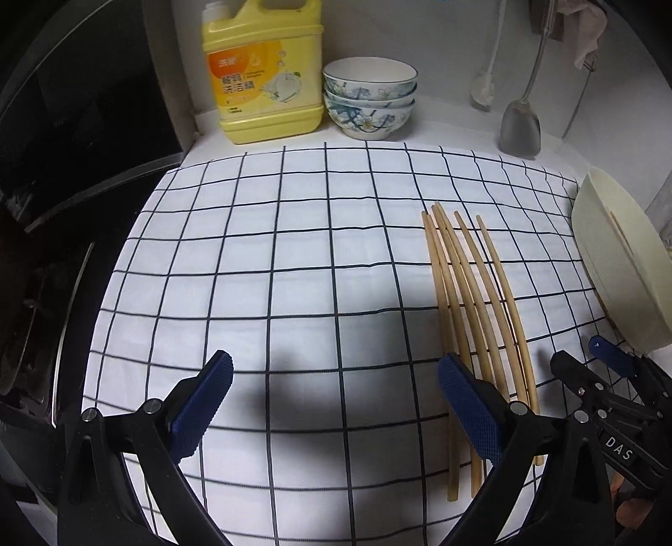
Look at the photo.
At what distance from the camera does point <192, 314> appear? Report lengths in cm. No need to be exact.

17 cm.

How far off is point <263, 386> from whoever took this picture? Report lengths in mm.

150 mm.

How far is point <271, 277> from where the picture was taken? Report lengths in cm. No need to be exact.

19 cm.

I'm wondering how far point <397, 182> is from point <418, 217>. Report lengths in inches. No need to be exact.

2 in.

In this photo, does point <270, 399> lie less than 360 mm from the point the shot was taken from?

Yes.

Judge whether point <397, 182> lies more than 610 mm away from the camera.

No.

